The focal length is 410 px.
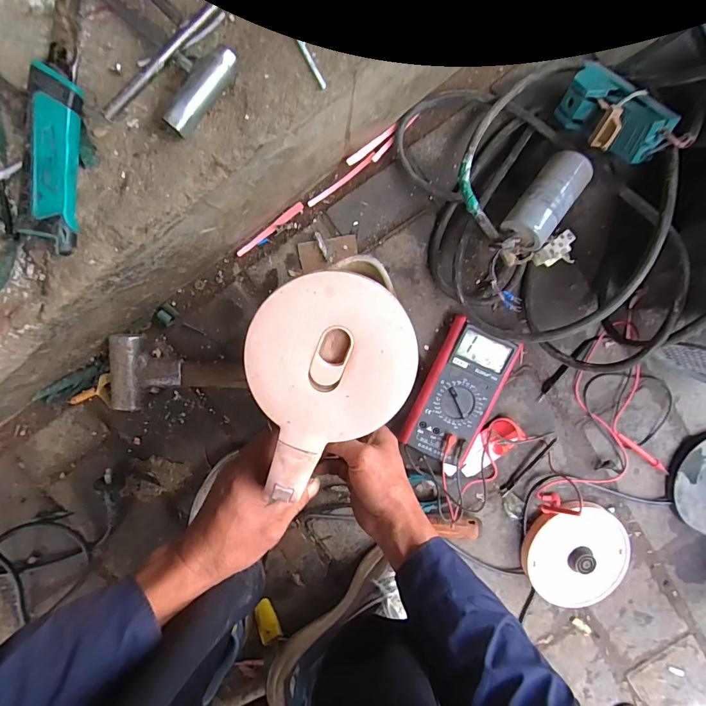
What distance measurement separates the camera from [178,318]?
511mm

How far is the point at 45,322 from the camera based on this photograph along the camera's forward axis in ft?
1.17

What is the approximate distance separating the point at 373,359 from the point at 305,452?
0.09 metres

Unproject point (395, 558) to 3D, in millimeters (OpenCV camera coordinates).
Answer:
(39, 190, 376)

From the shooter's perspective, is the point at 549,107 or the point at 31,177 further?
the point at 549,107

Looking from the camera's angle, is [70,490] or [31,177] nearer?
[31,177]

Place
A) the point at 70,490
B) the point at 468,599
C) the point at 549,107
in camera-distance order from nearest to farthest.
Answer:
the point at 468,599
the point at 549,107
the point at 70,490

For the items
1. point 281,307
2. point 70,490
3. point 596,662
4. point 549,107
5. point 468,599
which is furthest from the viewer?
point 596,662

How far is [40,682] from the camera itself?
0.26 metres

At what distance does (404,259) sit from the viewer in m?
0.51

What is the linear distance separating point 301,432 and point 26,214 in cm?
26.2

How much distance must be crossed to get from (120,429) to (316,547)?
0.30 meters

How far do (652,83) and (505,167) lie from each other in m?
0.15

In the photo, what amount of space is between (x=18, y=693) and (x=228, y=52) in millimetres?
446

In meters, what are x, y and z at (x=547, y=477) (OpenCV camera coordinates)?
(0.262, 0.168, 0.549)

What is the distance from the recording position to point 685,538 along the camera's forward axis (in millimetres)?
588

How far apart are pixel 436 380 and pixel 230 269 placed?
29.3 cm

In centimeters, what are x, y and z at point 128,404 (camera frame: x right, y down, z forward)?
(-27.0, 6.2, 49.0)

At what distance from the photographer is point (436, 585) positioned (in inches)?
13.45

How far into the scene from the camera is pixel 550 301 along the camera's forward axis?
20.81 inches

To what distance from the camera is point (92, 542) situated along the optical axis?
1.783 feet

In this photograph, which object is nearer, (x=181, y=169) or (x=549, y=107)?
(x=181, y=169)

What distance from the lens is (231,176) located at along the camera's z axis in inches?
13.35
